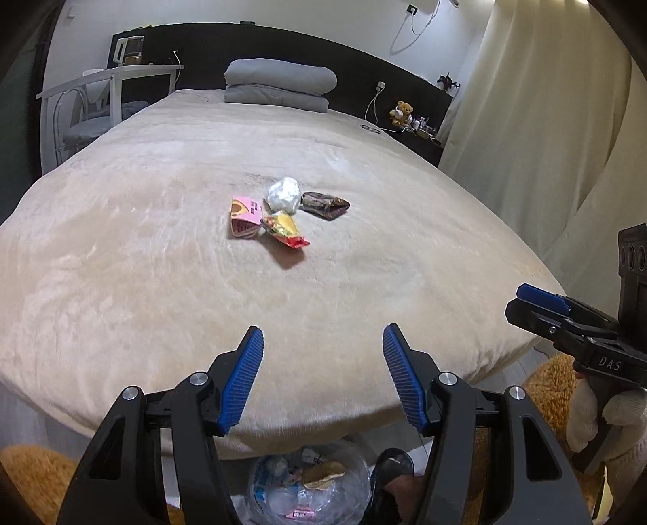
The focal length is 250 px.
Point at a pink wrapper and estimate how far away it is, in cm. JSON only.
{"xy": [244, 218], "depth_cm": 27.9}
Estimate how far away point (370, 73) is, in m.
1.550
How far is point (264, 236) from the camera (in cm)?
30.3
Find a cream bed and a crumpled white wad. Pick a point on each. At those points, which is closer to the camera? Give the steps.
Cream bed: pixel (162, 282), depth ~ 21.1 cm
Crumpled white wad: pixel (285, 194), depth ~ 33.1 cm
Comparison: 21.1 < 33.1
Answer: cream bed
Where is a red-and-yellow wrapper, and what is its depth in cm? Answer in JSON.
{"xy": [285, 230], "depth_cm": 27.7}
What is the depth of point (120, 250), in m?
0.212
